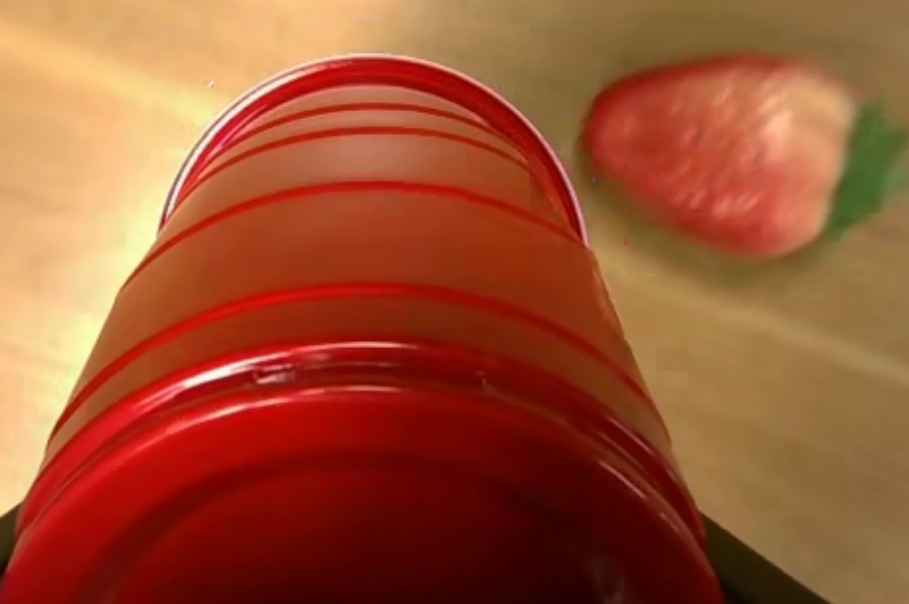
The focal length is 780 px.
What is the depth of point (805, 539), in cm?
27.1
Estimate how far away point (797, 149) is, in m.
0.217
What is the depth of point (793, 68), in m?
0.219
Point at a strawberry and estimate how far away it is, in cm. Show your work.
Location: (749, 151)
Endpoints: (745, 56), (745, 253)
Apparent size = 253 − 56 = 197 px
True size ≈ 5.8 cm
Distance = focal length × true size / apparent size = 780 × 5.8 / 197 = 23.0 cm
